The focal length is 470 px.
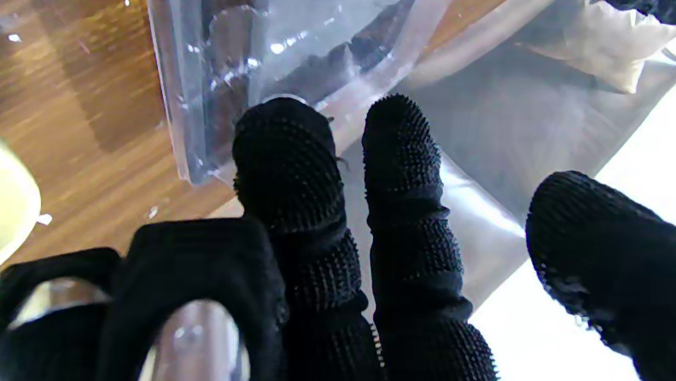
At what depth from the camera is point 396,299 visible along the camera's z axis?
0.344ft

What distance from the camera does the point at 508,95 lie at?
0.549m

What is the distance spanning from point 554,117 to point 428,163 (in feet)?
1.643

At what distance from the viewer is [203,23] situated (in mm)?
138

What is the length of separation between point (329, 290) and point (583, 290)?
0.040 meters

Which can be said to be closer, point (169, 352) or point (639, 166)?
point (169, 352)

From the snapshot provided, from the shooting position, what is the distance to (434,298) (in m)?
0.103

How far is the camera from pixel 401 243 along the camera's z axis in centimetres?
10.5

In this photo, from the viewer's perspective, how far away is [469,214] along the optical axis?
47.0 cm

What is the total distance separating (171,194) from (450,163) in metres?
0.293

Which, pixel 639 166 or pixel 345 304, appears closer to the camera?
pixel 345 304

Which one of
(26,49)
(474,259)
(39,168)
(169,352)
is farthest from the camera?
(474,259)

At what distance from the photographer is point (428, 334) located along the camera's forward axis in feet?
0.328

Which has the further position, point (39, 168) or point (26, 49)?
point (39, 168)

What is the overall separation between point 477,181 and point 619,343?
42.8cm

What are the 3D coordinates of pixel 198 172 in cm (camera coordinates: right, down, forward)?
(-6.3, -0.8, 20.7)

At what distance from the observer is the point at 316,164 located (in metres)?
0.077

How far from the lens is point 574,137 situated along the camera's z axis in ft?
1.774

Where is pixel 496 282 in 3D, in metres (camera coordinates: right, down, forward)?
(0.143, 0.084, 0.446)

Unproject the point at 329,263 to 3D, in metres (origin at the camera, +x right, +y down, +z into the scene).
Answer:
(-0.002, 0.013, 0.084)

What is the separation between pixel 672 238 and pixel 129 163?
0.229m

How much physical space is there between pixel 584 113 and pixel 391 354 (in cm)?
54.7

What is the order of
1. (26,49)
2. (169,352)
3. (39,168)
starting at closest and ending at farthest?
(169,352), (26,49), (39,168)
